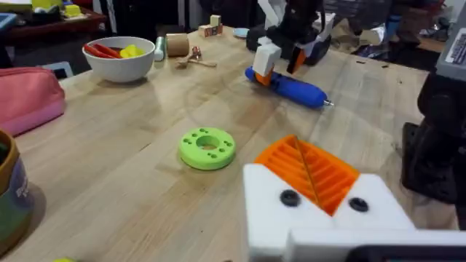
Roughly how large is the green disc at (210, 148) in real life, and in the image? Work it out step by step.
True span ≈ 8.5 cm
Edge pixels: (179, 148), (234, 148)
Span in pixels = 234 − 179 = 55 px
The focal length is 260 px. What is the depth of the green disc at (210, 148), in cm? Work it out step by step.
Depth = focal length × true span ÷ span in pixels = 260 × 8.5 ÷ 55 = 40.2 cm
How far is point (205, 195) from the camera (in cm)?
36.3
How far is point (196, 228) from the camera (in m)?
0.32
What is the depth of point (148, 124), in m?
0.49
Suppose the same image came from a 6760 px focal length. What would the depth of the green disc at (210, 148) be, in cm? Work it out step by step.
Depth = focal length × true span ÷ span in pixels = 6760 × 8.5 ÷ 55 = 1044.7 cm
